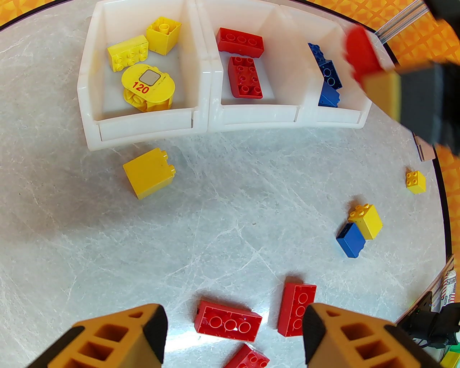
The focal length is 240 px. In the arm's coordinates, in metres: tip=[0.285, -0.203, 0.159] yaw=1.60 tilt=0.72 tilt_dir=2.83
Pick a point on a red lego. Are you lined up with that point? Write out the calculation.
Red lego: at (214, 320)
Spot straight below the gripper: (174, 267)
Error right in the picture ≈ 0.035 m
Error up in the picture ≈ -0.053 m
Picture right, in the arm's axes = (cos(yaw), sin(yaw)) = (cos(1.60), sin(1.60)) = (-0.029, 1.000)
Picture up, in the arm's axes = (-sin(yaw), cos(yaw)) = (-1.000, -0.029)
Move = error right × picture right + error up × picture up = 0.035 × (-0.029, 1.000) + (-0.053) × (-1.000, -0.029) = (0.052, 0.037) m
Target = tip + move = (0.285, -0.203) + (0.052, 0.037) = (0.337, -0.166) m
Length of the move = √(0.052² + 0.037²) = 0.064 m
Lined up (within 0.02 m)? 0.064 ≥ 0.02, so no
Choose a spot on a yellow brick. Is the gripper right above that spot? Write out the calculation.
Yellow brick: at (364, 216)
Spot straight below the gripper: (174, 267)
Error right in the picture ≈ 0.235 m
Error up in the picture ≈ 0.051 m
Picture right, in the arm's axes = (cos(yaw), sin(yaw)) = (cos(1.60), sin(1.60)) = (-0.029, 1.000)
Picture up, in the arm's axes = (-sin(yaw), cos(yaw)) = (-1.000, -0.029)
Move = error right × picture right + error up × picture up = 0.235 × (-0.029, 1.000) + 0.051 × (-1.000, -0.029) = (-0.058, 0.234) m
Target = tip + move = (0.285, -0.203) + (-0.058, 0.234) = (0.227, 0.031) m
Length of the move = √((-0.058)² + 0.234²) = 0.241 m
Lined up (within 0.02 m)? 0.241 ≥ 0.02, so no
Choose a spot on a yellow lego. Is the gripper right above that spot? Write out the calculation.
Yellow lego: at (149, 173)
Spot straight below the gripper: (174, 267)
Error right in the picture ≈ -0.028 m
Error up in the picture ≈ 0.087 m
Picture right, in the arm's axes = (cos(yaw), sin(yaw)) = (cos(1.60), sin(1.60)) = (-0.029, 1.000)
Picture up, in the arm's axes = (-sin(yaw), cos(yaw)) = (-1.000, -0.029)
Move = error right × picture right + error up × picture up = -0.028 × (-0.029, 1.000) + 0.087 × (-1.000, -0.029) = (-0.086, -0.031) m
Target = tip + move = (0.285, -0.203) + (-0.086, -0.031) = (0.199, -0.234) m
Length of the move = √((-0.086)² + (-0.031)²) = 0.091 m
Lined up (within 0.02 m)? 0.091 ≥ 0.02, so no
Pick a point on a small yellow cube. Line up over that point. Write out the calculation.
Small yellow cube: at (415, 182)
Spot straight below the gripper: (174, 267)
Error right in the picture ≈ 0.422 m
Error up in the picture ≈ 0.114 m
Picture right, in the arm's axes = (cos(yaw), sin(yaw)) = (cos(1.60), sin(1.60)) = (-0.029, 1.000)
Picture up, in the arm's axes = (-sin(yaw), cos(yaw)) = (-1.000, -0.029)
Move = error right × picture right + error up × picture up = 0.422 × (-0.029, 1.000) + 0.114 × (-1.000, -0.029) = (-0.126, 0.419) m
Target = tip + move = (0.285, -0.203) + (-0.126, 0.419) = (0.159, 0.216) m
Length of the move = √((-0.126)² + 0.419²) = 0.438 m
Lined up to begin with (within 0.02 m)? 0.438 ≥ 0.02, so no
